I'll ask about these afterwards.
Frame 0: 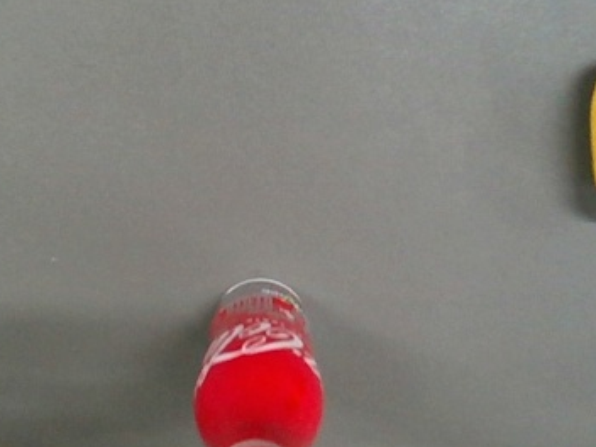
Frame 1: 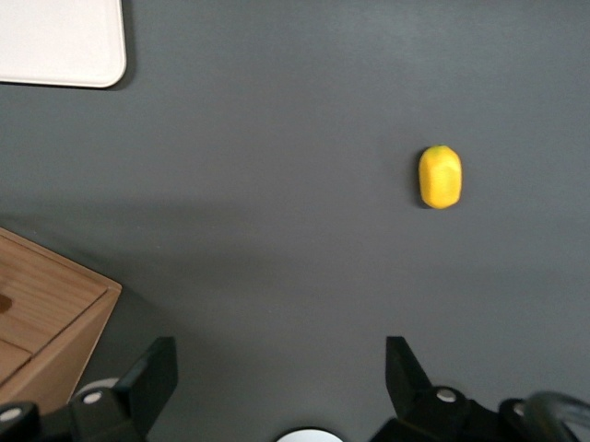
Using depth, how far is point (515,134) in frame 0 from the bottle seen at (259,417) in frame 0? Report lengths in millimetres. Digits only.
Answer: 217
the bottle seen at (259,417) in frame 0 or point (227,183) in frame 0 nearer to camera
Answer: bottle seen at (259,417) in frame 0
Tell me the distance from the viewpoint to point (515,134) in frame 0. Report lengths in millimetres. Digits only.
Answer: 352
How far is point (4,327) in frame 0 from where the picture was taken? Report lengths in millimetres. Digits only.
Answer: 349
